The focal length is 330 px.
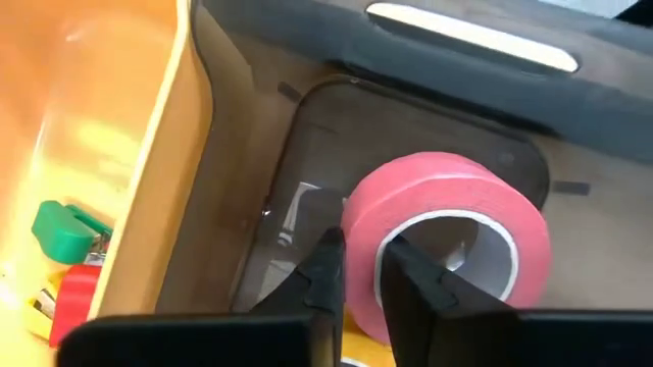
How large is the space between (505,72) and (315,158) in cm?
8.7

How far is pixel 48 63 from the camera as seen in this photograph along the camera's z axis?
17.5cm

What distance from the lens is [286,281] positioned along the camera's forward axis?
7.0cm

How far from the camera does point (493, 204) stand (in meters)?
0.092

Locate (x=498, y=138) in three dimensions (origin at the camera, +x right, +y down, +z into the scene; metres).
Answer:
(0.072, -0.019, 0.142)

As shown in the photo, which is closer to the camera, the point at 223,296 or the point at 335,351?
the point at 335,351

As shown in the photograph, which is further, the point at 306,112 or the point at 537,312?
the point at 306,112

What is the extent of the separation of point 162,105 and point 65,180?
146 millimetres

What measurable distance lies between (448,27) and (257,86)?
95 millimetres

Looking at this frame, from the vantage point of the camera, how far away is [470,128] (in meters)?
0.144

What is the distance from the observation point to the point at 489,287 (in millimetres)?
104

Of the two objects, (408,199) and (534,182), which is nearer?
(408,199)

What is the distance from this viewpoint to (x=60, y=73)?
0.584ft

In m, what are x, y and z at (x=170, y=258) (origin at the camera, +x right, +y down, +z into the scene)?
(-0.061, 0.029, 0.123)

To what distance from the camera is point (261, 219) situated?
0.164 metres

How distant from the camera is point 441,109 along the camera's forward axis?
0.145 meters

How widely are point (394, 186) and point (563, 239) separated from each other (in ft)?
0.317

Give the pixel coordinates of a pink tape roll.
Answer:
(449, 218)
